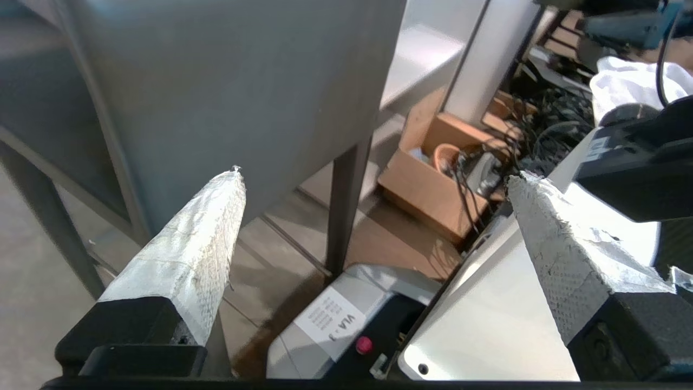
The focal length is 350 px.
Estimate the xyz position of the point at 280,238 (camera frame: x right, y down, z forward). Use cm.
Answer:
(-20.0, 11.7, 105.8)

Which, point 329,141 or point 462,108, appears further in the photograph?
point 462,108

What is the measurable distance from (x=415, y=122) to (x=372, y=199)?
0.310 metres

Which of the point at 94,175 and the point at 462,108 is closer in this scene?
the point at 94,175

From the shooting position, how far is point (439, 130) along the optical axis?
1248 mm

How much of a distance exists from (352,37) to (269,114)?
12.1cm

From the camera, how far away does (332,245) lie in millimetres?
779

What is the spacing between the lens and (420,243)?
115.7cm

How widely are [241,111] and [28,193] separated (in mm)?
518

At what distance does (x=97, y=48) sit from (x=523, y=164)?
1.053 meters

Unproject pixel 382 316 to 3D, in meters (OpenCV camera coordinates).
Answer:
(0.068, 0.226, 0.681)

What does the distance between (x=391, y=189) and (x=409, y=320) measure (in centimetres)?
47.4

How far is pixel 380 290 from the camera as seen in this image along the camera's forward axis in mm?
718

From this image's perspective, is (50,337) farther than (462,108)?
No

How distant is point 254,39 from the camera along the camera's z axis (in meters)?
0.248

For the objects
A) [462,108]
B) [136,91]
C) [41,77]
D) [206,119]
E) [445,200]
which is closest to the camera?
[136,91]

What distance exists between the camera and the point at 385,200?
4.136 feet

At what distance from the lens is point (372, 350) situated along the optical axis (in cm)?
63.1

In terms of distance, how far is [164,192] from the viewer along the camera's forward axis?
26.2 centimetres

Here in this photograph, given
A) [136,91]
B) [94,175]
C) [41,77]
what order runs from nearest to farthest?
[136,91] < [94,175] < [41,77]

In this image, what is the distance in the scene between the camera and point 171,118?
22.7 centimetres

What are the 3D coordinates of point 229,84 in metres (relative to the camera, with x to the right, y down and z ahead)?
(-0.085, -0.083, 0.252)

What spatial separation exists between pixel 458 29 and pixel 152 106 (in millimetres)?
1133
